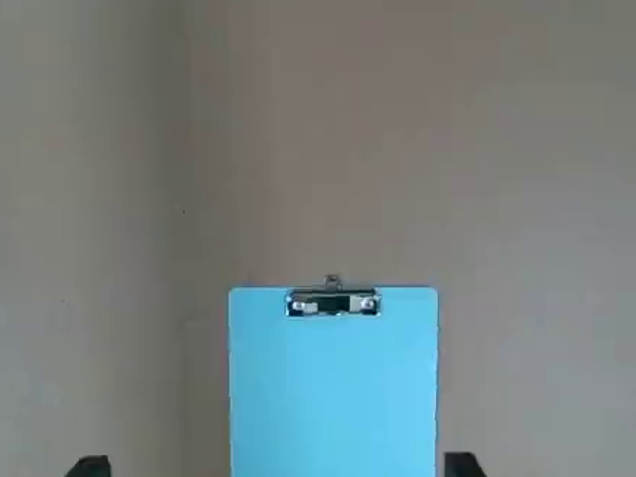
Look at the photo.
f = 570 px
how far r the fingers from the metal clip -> approx. 442 millimeters
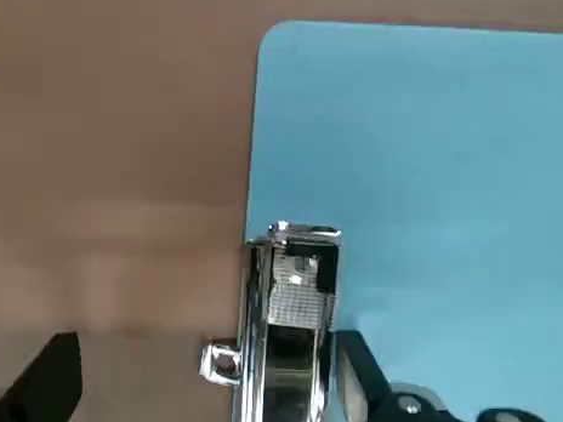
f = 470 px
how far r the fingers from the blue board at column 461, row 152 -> approx. 98 millimeters
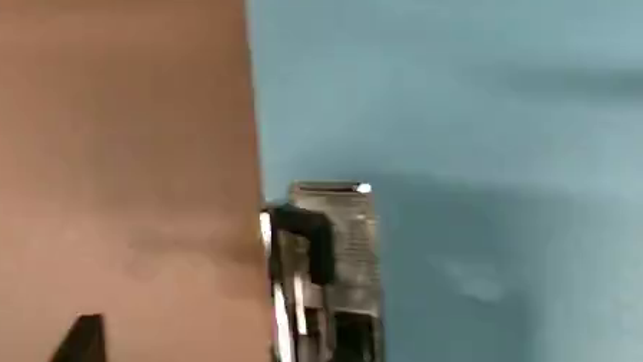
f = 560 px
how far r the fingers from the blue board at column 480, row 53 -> approx. 101 millimeters
